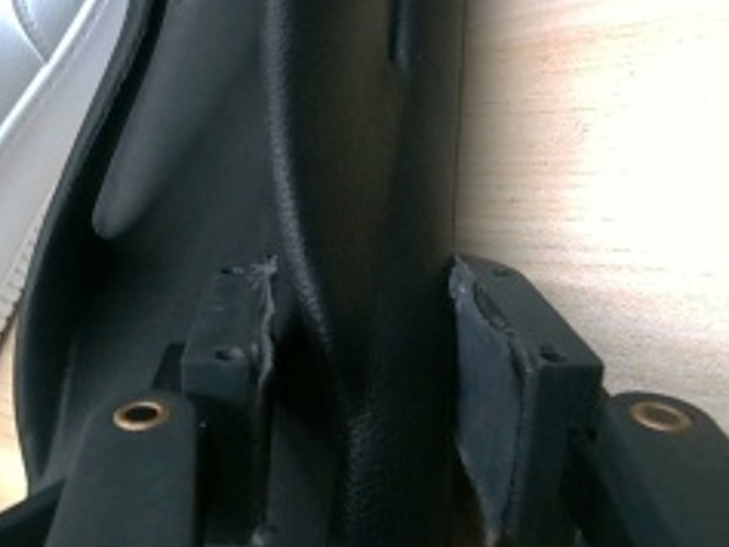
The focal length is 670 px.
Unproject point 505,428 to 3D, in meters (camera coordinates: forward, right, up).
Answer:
(0.076, 0.015, -0.017)

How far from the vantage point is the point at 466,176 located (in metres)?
0.14

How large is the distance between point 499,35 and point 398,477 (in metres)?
0.11

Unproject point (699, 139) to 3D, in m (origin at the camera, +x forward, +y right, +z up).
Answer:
(0.116, 0.055, 0.022)

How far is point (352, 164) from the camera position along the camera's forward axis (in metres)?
0.09

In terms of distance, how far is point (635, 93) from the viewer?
12.6 cm

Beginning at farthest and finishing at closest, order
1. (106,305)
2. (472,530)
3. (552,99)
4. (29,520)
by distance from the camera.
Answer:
(106,305), (552,99), (472,530), (29,520)

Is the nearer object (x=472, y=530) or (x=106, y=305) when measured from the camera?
(x=472, y=530)

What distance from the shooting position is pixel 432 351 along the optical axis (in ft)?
0.30

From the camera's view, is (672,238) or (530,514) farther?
(672,238)

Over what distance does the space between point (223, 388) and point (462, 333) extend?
3.4 cm

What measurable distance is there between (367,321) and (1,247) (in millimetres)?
167

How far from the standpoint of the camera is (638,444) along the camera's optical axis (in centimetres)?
6.6

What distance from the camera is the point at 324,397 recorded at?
85 millimetres

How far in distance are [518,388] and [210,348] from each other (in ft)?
0.11

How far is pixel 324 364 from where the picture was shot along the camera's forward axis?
8.4 centimetres

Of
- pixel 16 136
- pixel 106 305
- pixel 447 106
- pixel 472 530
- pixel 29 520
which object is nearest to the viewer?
pixel 29 520

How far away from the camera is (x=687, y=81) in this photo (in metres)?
0.12

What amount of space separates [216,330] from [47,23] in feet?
0.60

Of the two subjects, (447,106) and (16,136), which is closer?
(447,106)

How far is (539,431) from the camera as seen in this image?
0.07 meters

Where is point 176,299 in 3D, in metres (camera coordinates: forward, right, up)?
(0.163, -0.047, -0.006)

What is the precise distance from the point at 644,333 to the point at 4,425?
176 millimetres
